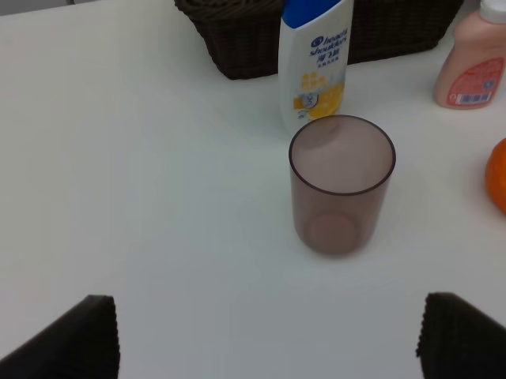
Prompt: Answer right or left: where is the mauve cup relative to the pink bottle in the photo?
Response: left

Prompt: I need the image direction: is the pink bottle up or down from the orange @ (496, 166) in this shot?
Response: up

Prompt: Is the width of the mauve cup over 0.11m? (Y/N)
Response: N

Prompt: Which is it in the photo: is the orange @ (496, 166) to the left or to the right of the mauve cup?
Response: right

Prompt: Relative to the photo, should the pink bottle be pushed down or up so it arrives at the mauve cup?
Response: down

